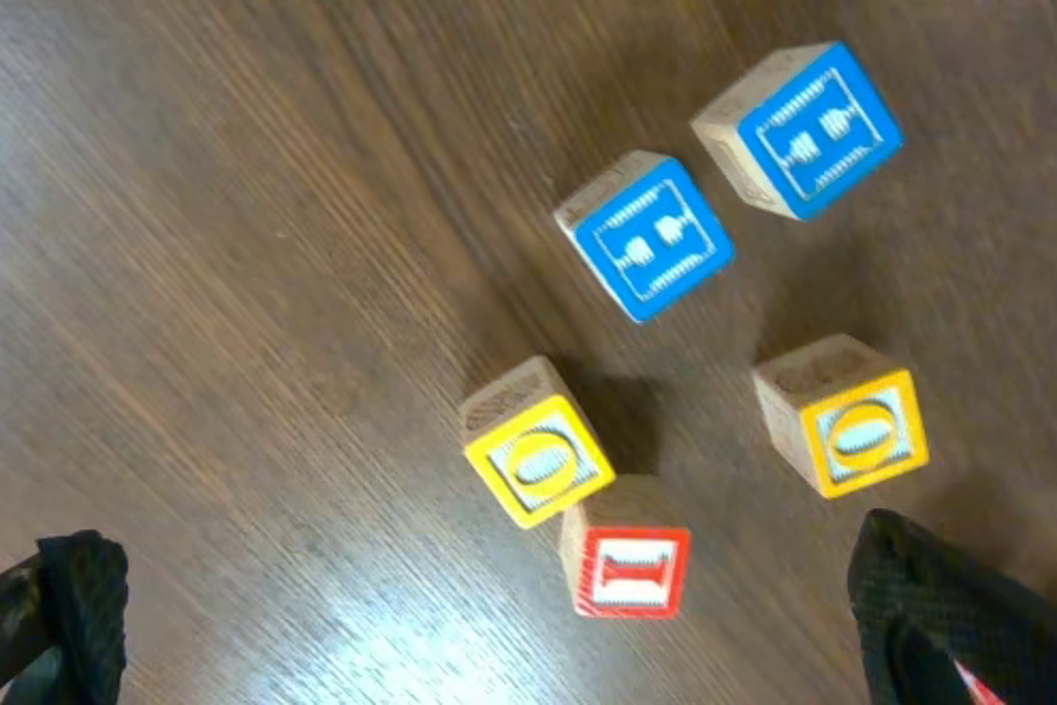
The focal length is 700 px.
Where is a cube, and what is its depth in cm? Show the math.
Location: (799, 131)
Endpoints: (752, 69), (845, 189)
Apparent size = sqrt((845 - 752)^2 + (189 - 69)^2) = 152 px
Real size ≈ 3.8 cm
Depth = focal length * real size / apparent size = 700 * 3.8 / 152 = 17.5 cm
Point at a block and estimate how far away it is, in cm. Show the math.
Location: (639, 223)
Endpoints: (592, 270), (699, 193)
Apparent size = sqrt((699 - 592)^2 + (270 - 193)^2) = 132 px
Real size ≈ 3.1 cm
Depth = focal length * real size / apparent size = 700 * 3.1 / 132 = 16.4 cm
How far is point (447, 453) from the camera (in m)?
0.216
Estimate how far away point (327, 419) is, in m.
0.211
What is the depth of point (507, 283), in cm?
20.0
